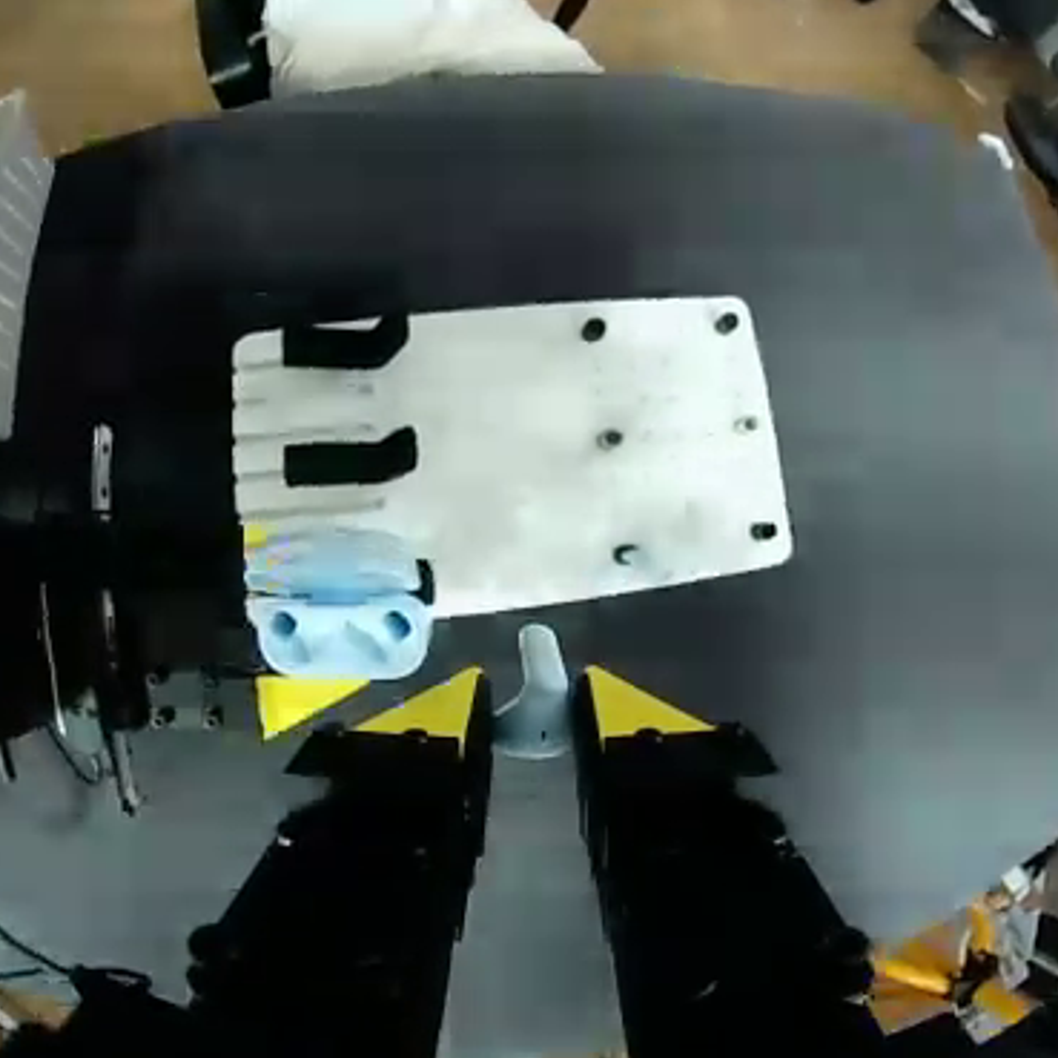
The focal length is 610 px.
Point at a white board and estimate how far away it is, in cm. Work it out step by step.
Pixel: (603, 465)
Endpoints: (491, 311), (524, 607)
Size in the image = √((524 - 491)² + (607 - 311)²) = 298 px
Real size ≈ 15.8 cm
Depth = focal length × real size / size in the image = 610 × 15.8 / 298 = 32.3 cm
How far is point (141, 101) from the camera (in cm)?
108.2
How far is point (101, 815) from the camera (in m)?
0.246
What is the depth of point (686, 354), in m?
0.334
